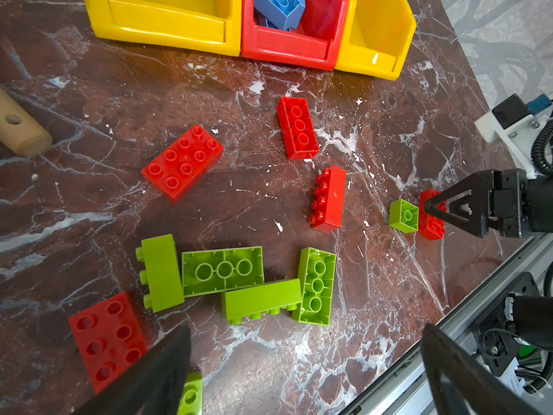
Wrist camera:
If a divider were set up midway between the long red lego located at x=178, y=167 and the small green brick located at x=317, y=261, which compartment would the long red lego located at x=178, y=167 end up in, from the camera's view: left or right? Answer: Left
From the camera's view, which side of the long red lego located at x=178, y=167 should you push, right or left, to slide it away from the small green brick located at x=317, y=261? Answer: Right
In a coordinate system for this image where y increases upward, would the long red lego located at x=178, y=167 get a higher y value than the small green brick located at x=317, y=261? Answer: Yes
